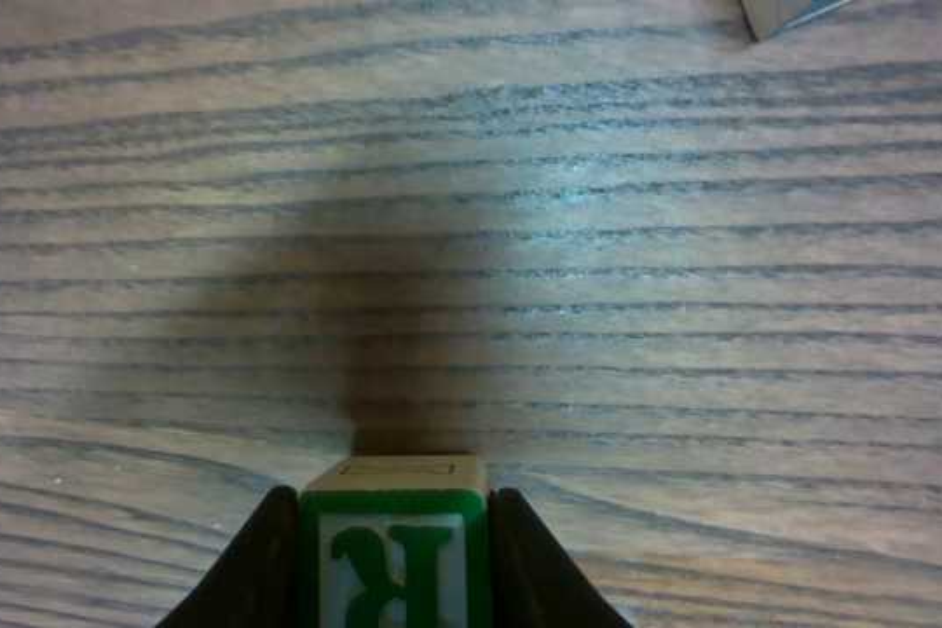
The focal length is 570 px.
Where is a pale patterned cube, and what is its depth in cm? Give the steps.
Position in the image: (395, 566)
Edge pixels: (302, 541), (485, 541)
Span in the image = 485 − 302 = 183 px
Physical span ≈ 2.7 cm
Depth = focal length × physical span ÷ span in the image = 570 × 2.7 ÷ 183 = 8.4 cm
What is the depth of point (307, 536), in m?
0.085
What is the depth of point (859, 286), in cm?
11.6
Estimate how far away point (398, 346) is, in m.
0.121
